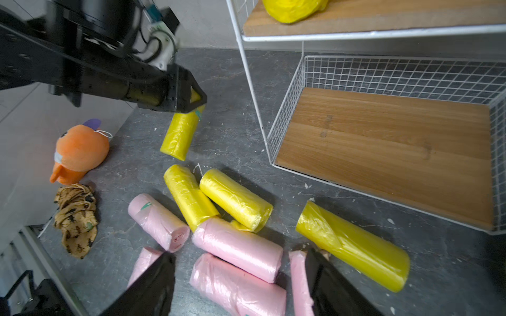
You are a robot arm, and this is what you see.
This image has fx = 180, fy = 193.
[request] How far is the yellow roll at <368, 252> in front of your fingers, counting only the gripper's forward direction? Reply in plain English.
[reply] Only counting the approach direction, the yellow roll at <368, 252> is forward of the fingertip plane by 8.6 cm.
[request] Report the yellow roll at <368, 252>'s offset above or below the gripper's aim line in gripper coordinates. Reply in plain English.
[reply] The TCP, moving up or down in the gripper frame to center on the yellow roll at <368, 252>, needs to go 10.8 cm down.
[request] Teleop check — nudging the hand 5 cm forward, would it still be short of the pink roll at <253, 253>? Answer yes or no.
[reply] Yes
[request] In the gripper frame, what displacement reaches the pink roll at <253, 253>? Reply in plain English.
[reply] The fingertips will meet the pink roll at <253, 253> after a gripper-frame move of 1.3 cm to the right, 14.1 cm down and 10.9 cm forward.
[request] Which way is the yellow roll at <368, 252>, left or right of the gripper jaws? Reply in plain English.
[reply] The yellow roll at <368, 252> lies to the gripper's right.
